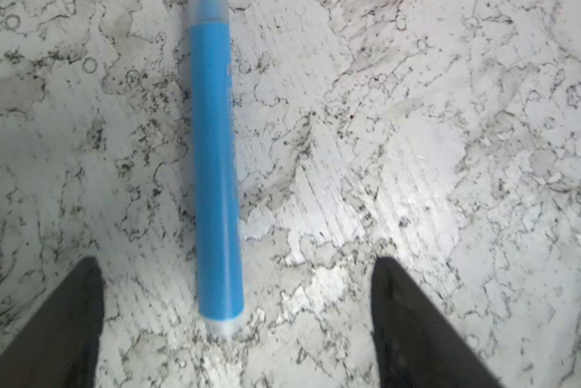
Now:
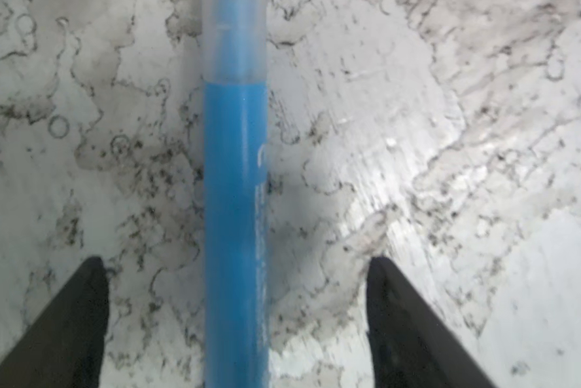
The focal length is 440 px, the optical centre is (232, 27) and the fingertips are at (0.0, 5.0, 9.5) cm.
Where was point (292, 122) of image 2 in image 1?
[245, 59]
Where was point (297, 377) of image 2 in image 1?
[258, 239]
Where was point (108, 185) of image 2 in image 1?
[124, 104]
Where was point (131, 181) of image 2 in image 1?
[139, 101]
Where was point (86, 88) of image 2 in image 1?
[109, 38]
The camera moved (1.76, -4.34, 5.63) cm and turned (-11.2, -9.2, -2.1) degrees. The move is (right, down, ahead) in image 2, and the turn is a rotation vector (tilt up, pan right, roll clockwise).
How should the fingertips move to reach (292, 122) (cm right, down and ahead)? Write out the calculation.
In image 1: (245, 59)
Lens distortion: small
Corrected for the turn = (245, 59) rotated by (11.2, 9.2, 2.1) degrees = (318, -26)
Parallax in y = -26 − 122 = -148 px
Pixels from centre = -26 − 27 = -53 px
Depth = (focal length × move down − pixels from centre × move ahead) ÷ parallax = (440 × (-4.34) − (-53) × 5.63) ÷ (-148) = (-1909.6 − (-298.39)) ÷ (-148) = -1611.21 ÷ (-148) = 10.9 cm
Right of the camera ≈ 1.5 cm
Down from the camera ≈ 2.2 cm
Offset = (right, down, depth) − fingertips = (1.5, 2.2, 10.9) − (0.0, 5.0, 9.5) = (1.5, -2.8, 1.4) cm
Between the fingers? no
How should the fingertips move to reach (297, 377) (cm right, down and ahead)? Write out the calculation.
In image 1: (258, 239)
Lens distortion: small
Corrected for the turn = (258, 239) rotated by (11.2, 9.2, 2.1) degrees = (320, 146)
Parallax in y = 146 − 377 = -231 px
Pixels from centre = 146 − 27 = 119 px
Depth = (focal length × move down − pixels from centre × move ahead) ÷ parallax = (440 × (-4.34) − 119 × 5.63) ÷ (-231) = (-1909.6 − 669.97) ÷ (-231) = -2579.57 ÷ (-231) = 11.2 cm
Right of the camera ≈ 1.6 cm
Down from the camera ≈ 8.3 cm
Offset = (right, down, depth) − fingertips = (1.6, 8.3, 11.2) − (0.0, 5.0, 9.5) = (1.6, 3.3, 1.7) cm
Between the fingers? no
